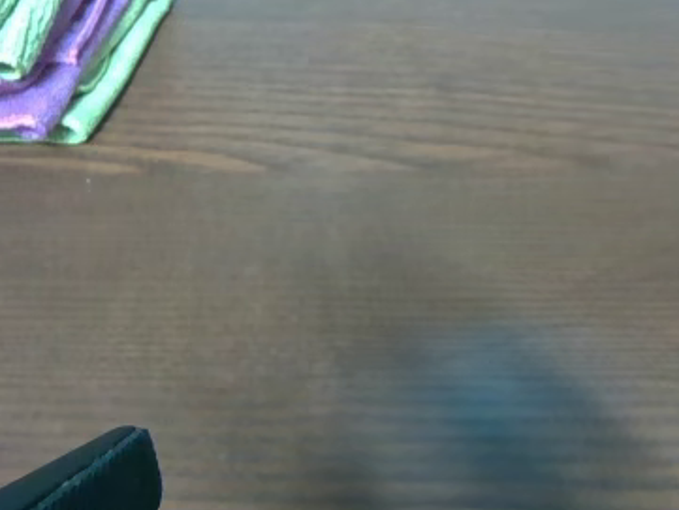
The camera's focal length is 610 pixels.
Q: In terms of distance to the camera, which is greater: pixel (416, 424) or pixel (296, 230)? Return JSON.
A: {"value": "pixel (296, 230)"}
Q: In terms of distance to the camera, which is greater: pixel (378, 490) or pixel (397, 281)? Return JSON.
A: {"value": "pixel (397, 281)"}
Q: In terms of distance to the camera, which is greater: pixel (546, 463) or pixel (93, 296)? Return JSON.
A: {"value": "pixel (93, 296)"}
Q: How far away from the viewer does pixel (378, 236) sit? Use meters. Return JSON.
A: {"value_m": 0.284}
